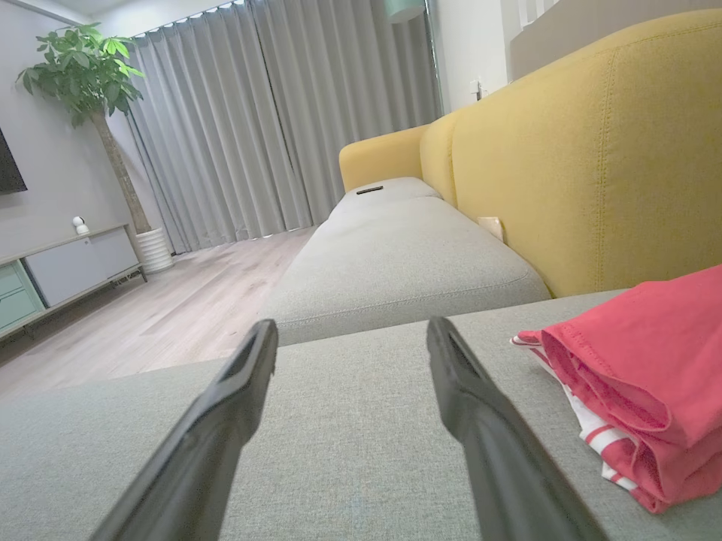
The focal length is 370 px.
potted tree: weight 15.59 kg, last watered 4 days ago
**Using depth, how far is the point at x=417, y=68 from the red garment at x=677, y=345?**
3.76 metres

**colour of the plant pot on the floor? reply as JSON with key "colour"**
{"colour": "white"}

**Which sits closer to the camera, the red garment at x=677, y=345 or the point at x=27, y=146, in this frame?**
The nearer one is the red garment at x=677, y=345.

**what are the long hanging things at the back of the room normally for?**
They're curtains, used to block light and give privacy at a window.

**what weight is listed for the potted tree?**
15.59 kg

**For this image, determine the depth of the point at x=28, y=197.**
2.44 metres.

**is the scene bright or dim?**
bright, evenly lit

